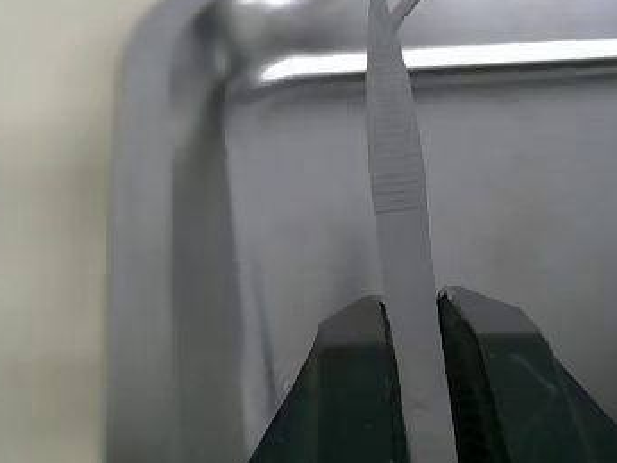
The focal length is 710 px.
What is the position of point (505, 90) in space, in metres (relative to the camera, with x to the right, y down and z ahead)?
(0.058, -0.042, 0.206)

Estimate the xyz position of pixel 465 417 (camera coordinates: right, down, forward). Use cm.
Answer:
(1.7, 2.0, 7.6)

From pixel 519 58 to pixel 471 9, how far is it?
2.2cm

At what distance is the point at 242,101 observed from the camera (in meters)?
0.190

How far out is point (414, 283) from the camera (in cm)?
9.6

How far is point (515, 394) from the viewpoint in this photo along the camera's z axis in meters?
0.068

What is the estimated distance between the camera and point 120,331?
11.9cm

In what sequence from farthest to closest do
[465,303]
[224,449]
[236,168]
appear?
[236,168], [224,449], [465,303]

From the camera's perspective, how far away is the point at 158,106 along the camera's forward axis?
0.524 ft

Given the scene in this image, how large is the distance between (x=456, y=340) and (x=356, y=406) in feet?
0.061

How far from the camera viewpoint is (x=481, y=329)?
3.06 inches

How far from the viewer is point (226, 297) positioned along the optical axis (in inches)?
5.68

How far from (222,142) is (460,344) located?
0.367 ft

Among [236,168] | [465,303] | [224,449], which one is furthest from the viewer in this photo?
[236,168]

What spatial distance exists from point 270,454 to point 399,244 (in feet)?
0.136

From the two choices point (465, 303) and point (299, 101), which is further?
point (299, 101)

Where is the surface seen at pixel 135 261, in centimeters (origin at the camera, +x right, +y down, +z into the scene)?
(-3.1, 0.6, 12.9)

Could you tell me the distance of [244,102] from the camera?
0.190 m

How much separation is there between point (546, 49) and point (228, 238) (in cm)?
12.0

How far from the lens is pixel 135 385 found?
0.368 feet
